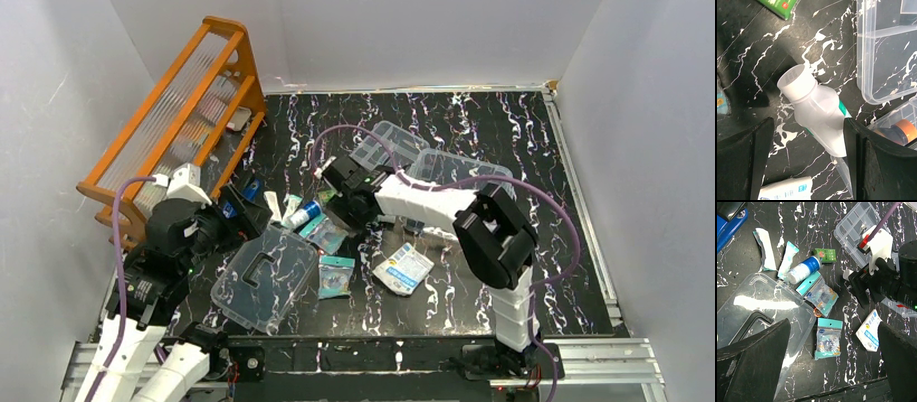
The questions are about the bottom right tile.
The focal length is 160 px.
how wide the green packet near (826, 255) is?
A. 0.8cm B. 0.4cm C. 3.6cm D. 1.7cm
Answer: C. 3.6cm
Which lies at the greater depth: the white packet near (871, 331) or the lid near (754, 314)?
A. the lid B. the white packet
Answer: B. the white packet
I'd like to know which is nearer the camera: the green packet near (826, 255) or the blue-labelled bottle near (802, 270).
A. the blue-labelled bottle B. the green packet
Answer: A. the blue-labelled bottle
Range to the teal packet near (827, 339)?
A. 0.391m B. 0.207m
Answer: A. 0.391m
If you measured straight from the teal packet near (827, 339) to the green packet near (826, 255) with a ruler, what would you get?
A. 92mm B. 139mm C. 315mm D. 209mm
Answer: D. 209mm
